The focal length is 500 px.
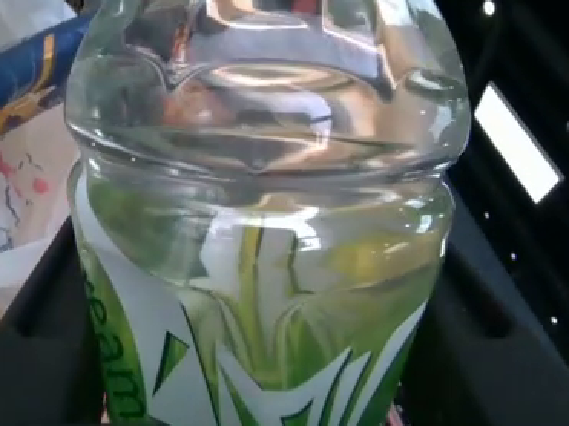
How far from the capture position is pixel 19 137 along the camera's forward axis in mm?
369

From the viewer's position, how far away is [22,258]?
10.04 inches

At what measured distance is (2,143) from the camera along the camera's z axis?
0.361 metres

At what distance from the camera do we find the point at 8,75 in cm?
28.9

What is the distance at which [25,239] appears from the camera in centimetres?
36.0

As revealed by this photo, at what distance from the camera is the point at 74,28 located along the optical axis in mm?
292

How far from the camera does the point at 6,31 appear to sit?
324 mm
